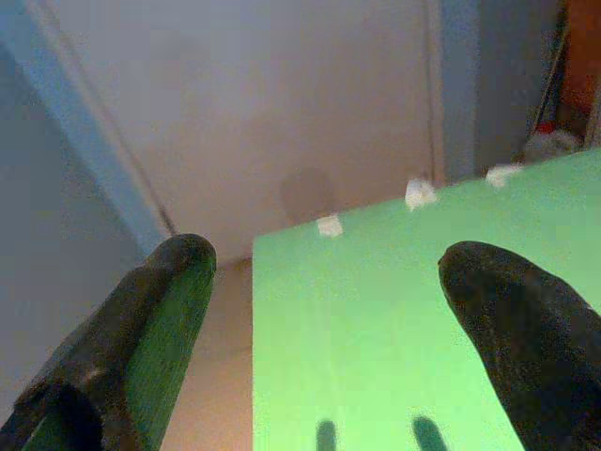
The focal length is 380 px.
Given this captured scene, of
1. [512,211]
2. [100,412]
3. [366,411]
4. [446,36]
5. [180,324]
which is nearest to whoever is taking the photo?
[100,412]

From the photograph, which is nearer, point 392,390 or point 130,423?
point 130,423

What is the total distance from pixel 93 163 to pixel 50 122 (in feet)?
0.426

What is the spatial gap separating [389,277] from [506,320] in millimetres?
327

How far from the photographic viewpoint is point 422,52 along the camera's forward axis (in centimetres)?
93.2

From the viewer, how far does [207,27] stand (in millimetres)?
847

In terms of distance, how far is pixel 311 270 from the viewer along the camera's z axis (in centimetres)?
43.5

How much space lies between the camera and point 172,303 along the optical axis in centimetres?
7.5

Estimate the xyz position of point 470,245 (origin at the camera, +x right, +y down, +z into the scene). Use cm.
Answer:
(4.2, 0.4, 9.4)

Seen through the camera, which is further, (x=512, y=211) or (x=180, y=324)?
(x=512, y=211)

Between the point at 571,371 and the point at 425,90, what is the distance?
3.407 feet

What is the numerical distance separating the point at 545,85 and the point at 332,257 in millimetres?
930

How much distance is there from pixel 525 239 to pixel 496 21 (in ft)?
2.532

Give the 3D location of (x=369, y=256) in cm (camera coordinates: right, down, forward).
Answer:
(7.7, 3.2, 43.0)

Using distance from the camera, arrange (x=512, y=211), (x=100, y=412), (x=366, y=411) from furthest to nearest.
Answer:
(x=512, y=211) > (x=366, y=411) > (x=100, y=412)

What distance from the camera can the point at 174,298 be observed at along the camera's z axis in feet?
0.249

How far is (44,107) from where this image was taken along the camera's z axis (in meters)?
0.895

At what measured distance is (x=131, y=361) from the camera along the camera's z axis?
2.40 inches

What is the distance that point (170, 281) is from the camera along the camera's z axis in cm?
7.7

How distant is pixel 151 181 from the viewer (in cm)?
101.2

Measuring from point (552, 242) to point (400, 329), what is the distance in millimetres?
188

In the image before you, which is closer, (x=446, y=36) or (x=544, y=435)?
(x=544, y=435)

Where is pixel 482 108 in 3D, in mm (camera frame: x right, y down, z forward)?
(497, -330, 1033)
